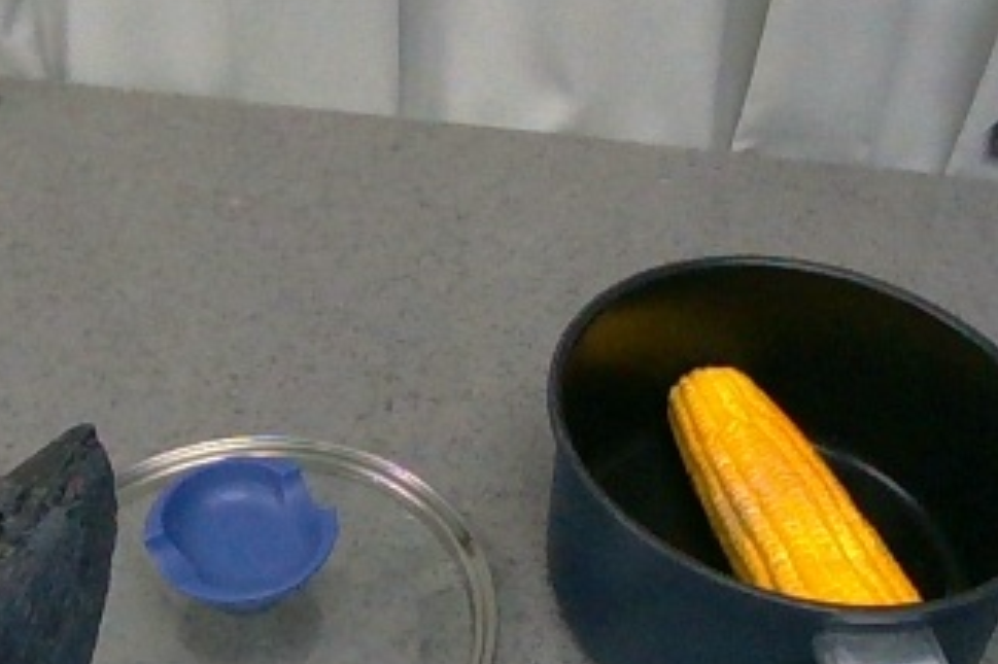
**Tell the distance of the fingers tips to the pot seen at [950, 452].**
~38.5 cm

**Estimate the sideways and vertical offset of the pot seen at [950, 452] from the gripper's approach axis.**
right by 15.3 cm and down by 22.3 cm

